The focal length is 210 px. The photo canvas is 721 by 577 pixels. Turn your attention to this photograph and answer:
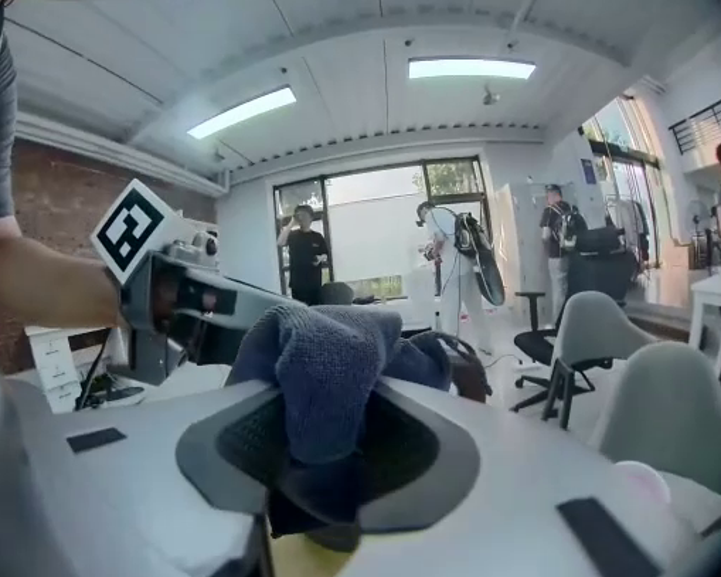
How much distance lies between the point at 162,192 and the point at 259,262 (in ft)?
6.395

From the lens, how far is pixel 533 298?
126.7cm

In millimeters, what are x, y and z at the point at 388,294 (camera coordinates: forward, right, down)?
(3708, 489, 101)

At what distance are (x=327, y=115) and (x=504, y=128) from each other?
282.6cm

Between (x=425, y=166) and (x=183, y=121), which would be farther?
(x=425, y=166)

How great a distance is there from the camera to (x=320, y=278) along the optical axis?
2523 millimetres

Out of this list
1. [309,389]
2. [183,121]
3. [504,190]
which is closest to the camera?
[309,389]

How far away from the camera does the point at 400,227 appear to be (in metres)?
3.479

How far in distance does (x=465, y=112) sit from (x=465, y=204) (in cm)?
142.6

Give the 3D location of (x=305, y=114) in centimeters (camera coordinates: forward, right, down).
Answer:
(207.8, -63.3, -213.9)

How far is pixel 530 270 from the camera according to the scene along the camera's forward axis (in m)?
2.513

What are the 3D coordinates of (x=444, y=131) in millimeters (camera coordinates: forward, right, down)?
(2716, 1349, -2357)

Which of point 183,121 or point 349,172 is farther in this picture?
point 349,172

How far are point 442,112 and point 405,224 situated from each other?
1.787 meters

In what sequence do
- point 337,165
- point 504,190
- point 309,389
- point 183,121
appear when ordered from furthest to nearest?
point 337,165
point 504,190
point 183,121
point 309,389

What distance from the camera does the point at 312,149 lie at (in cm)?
293.2

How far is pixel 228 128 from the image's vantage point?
196.6cm

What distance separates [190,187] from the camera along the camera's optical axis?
2.603m

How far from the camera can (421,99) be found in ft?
6.756

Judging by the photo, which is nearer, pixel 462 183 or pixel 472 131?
pixel 472 131

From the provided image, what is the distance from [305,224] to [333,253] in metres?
1.309

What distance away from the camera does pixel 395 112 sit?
7.502 feet

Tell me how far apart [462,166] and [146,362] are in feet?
13.741
